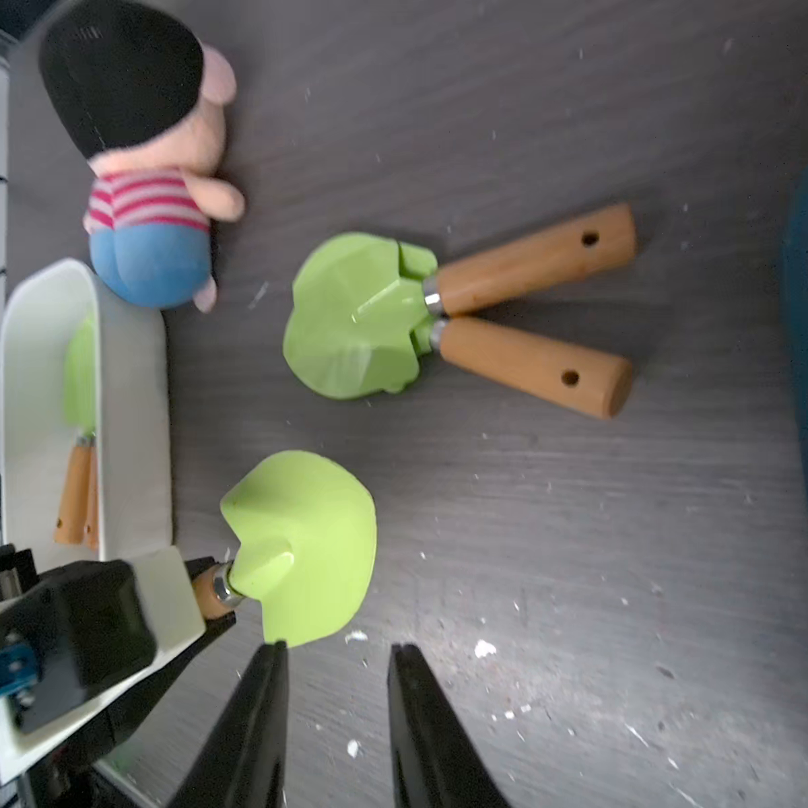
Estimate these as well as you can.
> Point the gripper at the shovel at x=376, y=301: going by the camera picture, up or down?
Up
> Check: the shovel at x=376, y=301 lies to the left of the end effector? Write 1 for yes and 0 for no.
0
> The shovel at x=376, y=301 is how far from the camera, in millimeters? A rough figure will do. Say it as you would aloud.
Two hundred forty-one millimetres
